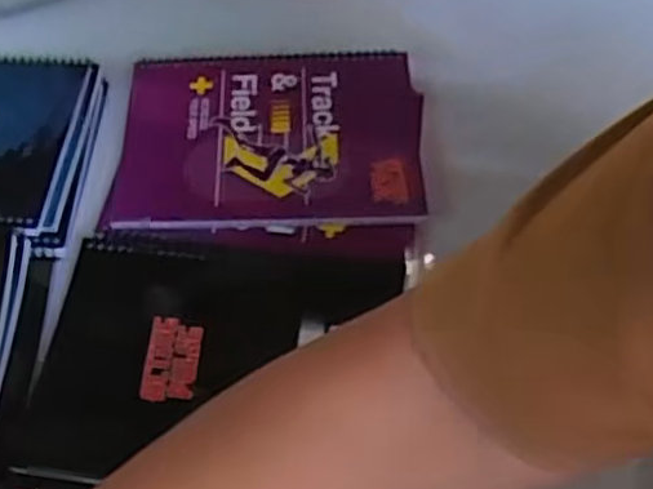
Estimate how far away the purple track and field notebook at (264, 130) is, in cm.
55.9
